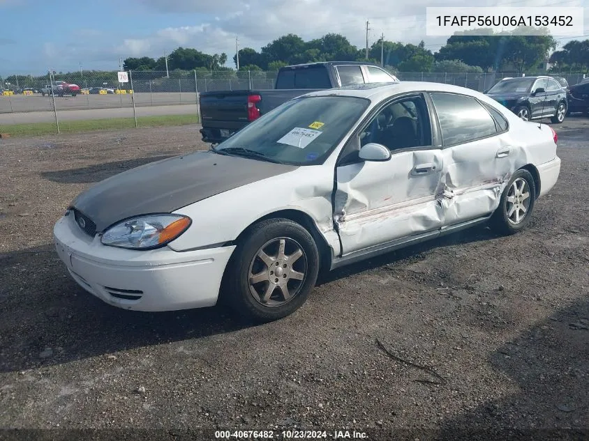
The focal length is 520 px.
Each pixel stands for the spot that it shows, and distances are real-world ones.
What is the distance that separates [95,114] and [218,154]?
84.8 feet

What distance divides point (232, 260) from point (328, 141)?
1.29 m

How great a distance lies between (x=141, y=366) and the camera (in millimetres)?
3139

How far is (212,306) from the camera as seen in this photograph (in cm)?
392

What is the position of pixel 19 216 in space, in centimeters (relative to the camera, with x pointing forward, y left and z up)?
(655, 347, 5)

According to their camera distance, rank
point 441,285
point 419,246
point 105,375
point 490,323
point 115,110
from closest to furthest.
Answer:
point 105,375 < point 490,323 < point 441,285 < point 419,246 < point 115,110

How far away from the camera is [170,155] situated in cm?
1195

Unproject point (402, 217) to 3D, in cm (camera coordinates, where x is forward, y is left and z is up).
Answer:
(432, -90, 3)

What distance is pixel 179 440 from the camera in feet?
8.18

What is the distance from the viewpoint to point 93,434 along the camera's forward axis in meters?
2.54

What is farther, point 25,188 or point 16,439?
point 25,188

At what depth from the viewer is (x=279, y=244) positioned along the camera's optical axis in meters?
3.59

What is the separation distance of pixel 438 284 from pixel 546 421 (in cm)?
179

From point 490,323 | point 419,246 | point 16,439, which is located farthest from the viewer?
point 419,246

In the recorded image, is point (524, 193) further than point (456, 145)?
Yes

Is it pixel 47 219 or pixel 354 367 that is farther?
pixel 47 219

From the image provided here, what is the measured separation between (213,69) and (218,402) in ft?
259

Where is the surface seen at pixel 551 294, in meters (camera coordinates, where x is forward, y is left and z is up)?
(4.11, -2.03, -0.59)

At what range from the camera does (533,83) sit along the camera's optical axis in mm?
16792

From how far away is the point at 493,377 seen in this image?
300 centimetres

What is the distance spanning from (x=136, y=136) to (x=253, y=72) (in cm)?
1763

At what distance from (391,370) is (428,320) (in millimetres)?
766

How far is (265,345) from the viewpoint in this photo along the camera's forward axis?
133 inches
